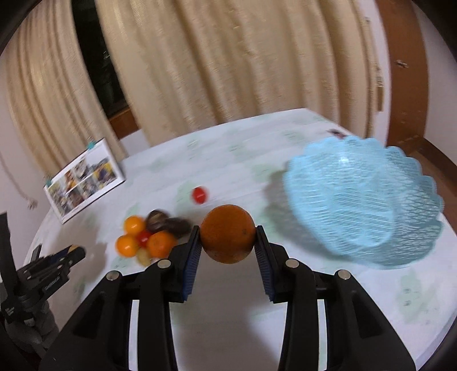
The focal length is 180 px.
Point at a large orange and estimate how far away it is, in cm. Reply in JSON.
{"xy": [227, 233], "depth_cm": 10.6}
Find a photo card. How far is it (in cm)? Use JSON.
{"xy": [85, 182], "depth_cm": 39.3}
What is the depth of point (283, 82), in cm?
66.2
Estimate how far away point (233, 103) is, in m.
0.71
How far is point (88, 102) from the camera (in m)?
0.51
